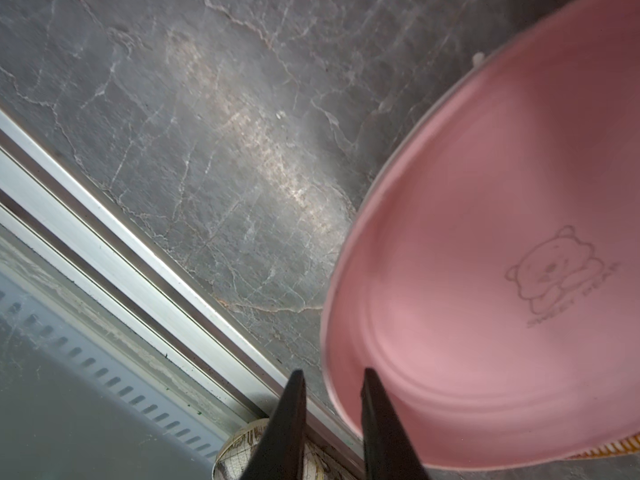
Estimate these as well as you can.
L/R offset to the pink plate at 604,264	4.4 in to the right
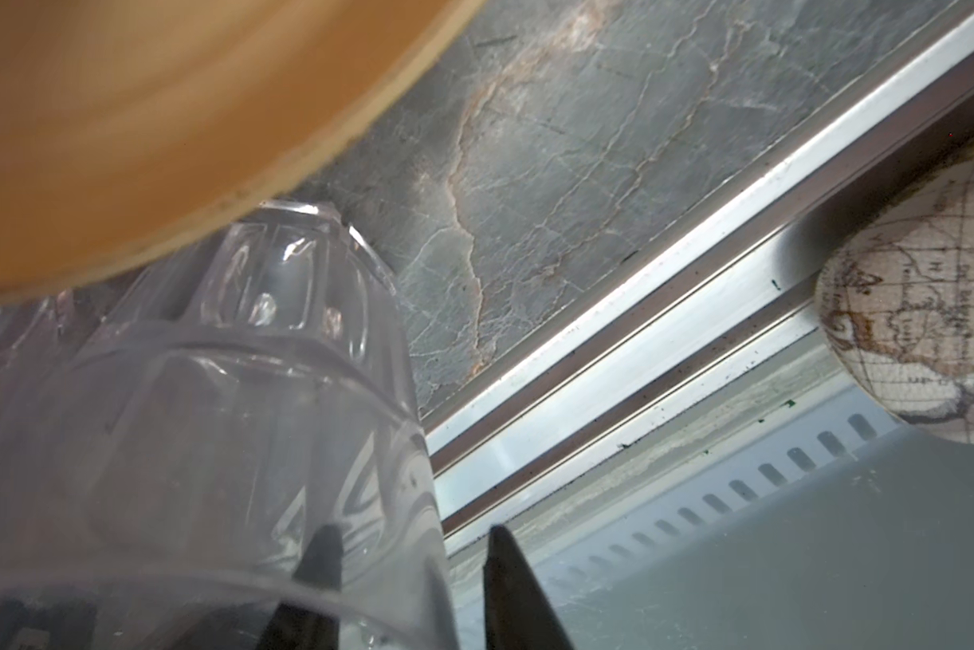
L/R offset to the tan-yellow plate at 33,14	2.0 in to the left
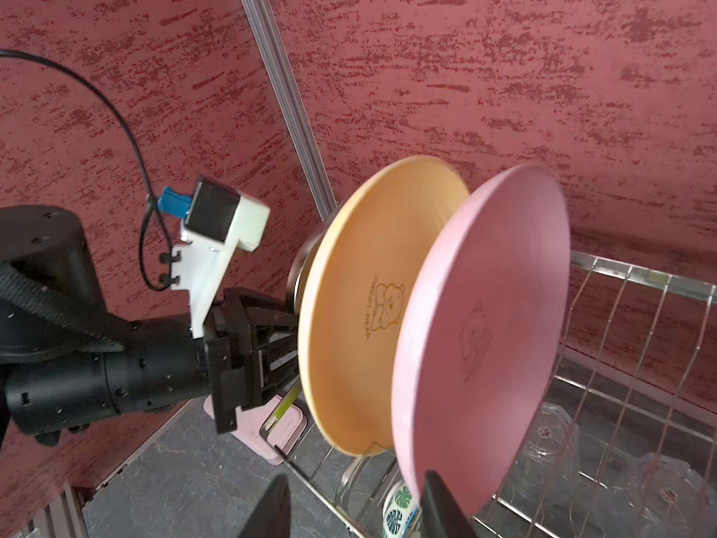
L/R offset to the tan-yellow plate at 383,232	1.0 in to the right
